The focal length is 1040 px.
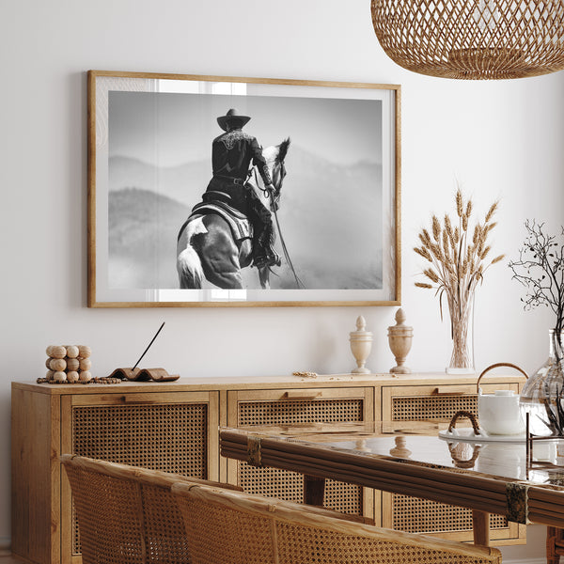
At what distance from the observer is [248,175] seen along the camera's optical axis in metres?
4.67

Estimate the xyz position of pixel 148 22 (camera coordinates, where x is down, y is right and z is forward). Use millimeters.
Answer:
(-1146, -586, 4594)

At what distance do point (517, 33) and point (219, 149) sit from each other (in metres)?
2.06

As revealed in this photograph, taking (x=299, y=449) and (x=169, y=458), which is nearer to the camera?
(x=299, y=449)

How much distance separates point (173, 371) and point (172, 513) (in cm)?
225

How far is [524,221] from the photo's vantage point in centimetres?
511

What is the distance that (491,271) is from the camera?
16.6 feet

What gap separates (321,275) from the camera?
15.6ft

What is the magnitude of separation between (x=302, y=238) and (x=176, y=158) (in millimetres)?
674

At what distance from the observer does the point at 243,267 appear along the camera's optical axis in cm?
466

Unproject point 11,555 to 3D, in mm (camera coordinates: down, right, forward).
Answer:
(1125, -1113, 4293)

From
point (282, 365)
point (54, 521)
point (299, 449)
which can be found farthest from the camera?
point (282, 365)

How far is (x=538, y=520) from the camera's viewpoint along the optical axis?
1.95 metres

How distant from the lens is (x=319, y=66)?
15.9 feet

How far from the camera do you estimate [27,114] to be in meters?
4.43

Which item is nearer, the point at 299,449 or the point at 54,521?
the point at 299,449

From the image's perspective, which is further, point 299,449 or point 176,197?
point 176,197

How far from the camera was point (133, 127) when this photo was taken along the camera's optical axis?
4.54 m

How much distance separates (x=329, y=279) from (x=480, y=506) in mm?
2720

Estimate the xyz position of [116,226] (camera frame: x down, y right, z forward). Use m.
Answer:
(-0.24, -0.72, 4.50)

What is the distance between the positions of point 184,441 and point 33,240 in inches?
42.6

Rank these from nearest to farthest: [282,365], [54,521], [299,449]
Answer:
[299,449], [54,521], [282,365]

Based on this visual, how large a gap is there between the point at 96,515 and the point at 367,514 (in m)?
2.09
